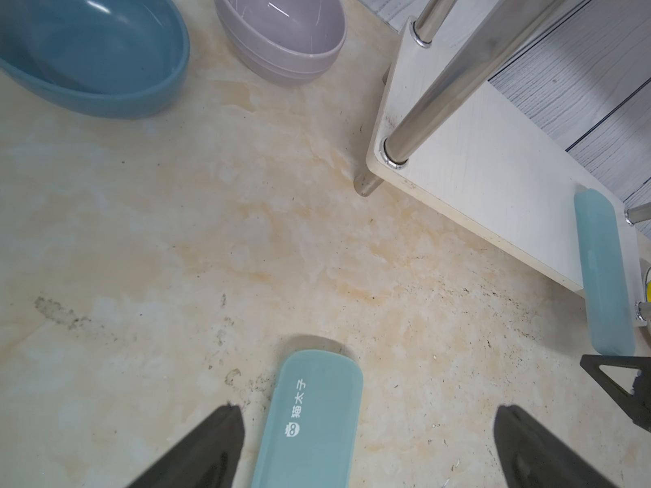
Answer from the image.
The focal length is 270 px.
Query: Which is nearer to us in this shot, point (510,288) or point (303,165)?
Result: Point (303,165), by the look of it.
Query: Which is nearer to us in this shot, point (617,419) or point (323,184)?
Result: Point (323,184), by the look of it.
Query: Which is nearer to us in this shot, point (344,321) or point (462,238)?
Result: Point (344,321), by the look of it.
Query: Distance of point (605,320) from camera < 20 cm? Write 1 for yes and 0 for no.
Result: 0
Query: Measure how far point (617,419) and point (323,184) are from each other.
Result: Estimated: 56.6 cm.
